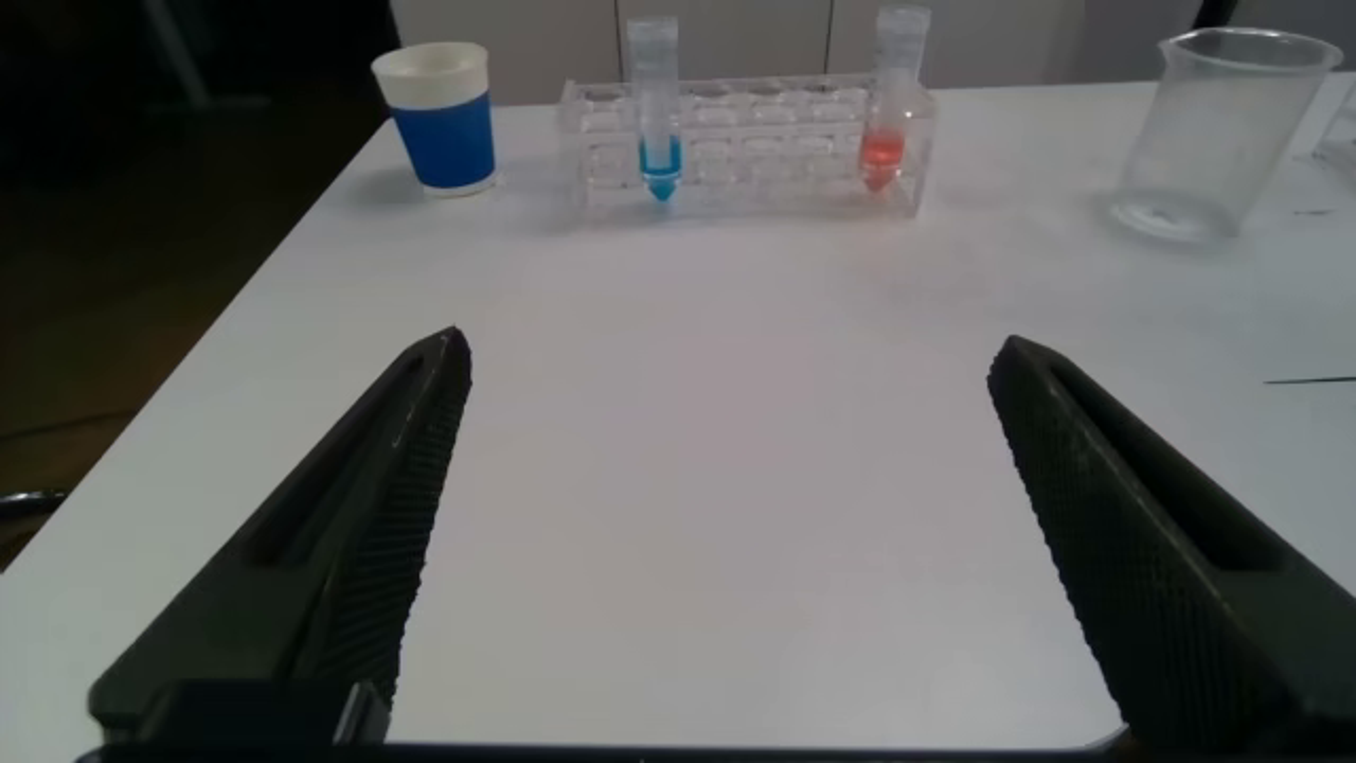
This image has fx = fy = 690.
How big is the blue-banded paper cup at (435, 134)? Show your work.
True size ≈ 10.7 cm
Endpoints: (428, 43), (440, 195)
Apparent size = sqrt((440 - 428)^2 + (195 - 43)^2) = 152 px
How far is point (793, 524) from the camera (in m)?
0.28
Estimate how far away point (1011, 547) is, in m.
0.26
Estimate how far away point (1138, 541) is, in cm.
8.0
